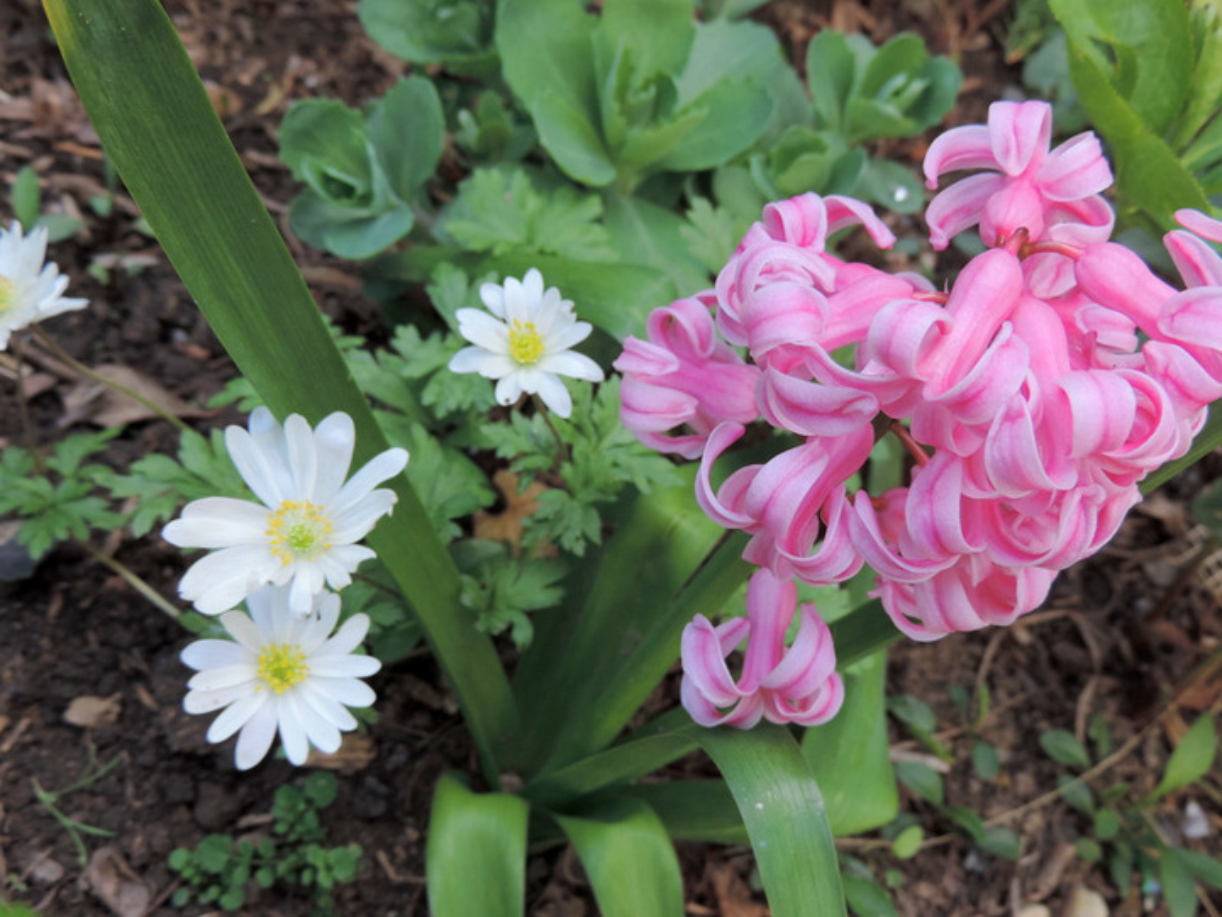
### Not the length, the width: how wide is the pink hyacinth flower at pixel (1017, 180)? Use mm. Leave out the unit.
29

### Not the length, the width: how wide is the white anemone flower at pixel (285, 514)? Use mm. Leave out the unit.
44

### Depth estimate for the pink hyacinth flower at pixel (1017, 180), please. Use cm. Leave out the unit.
25

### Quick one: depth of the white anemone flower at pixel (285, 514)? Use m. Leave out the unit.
0.26

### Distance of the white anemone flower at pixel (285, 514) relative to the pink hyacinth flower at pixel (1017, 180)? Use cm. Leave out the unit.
13

